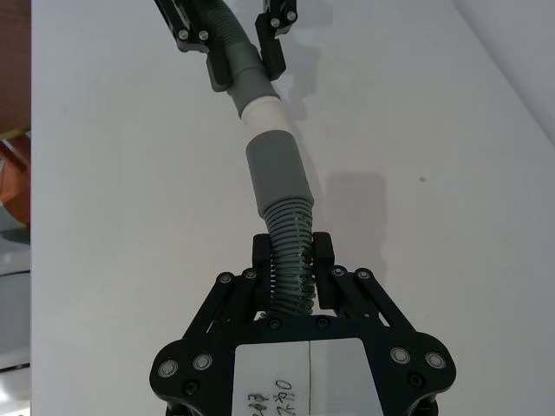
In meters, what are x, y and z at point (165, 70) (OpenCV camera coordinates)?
(-0.114, -0.138, 0.340)

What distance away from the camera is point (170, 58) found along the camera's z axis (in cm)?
34.6

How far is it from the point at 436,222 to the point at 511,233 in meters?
0.061

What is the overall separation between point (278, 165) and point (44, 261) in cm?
21.0

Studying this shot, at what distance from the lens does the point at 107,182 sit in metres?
0.289

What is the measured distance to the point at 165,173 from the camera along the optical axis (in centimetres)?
29.5

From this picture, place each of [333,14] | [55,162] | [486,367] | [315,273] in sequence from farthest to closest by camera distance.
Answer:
1. [333,14]
2. [55,162]
3. [486,367]
4. [315,273]

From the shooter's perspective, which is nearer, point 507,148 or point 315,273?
point 315,273

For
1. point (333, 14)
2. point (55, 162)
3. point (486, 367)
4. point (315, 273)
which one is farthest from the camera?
point (333, 14)

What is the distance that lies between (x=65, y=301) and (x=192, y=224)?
0.106m

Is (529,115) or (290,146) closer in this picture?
(290,146)

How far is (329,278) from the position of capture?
0.149 m

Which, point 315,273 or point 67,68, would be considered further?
point 67,68

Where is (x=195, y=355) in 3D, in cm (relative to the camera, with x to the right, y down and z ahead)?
(-2.7, 4.8, 11.0)

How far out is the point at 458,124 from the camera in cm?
31.9

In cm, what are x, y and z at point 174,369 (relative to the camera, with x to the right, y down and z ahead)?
(-3.3, 5.1, 10.6)

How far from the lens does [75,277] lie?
25.1 cm

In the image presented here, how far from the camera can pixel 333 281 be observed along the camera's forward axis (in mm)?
148

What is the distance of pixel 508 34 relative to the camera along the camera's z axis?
357mm

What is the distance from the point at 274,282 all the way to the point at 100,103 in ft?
0.896

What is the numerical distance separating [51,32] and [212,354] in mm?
406

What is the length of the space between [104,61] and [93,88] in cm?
3.5

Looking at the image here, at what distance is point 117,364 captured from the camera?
0.226m
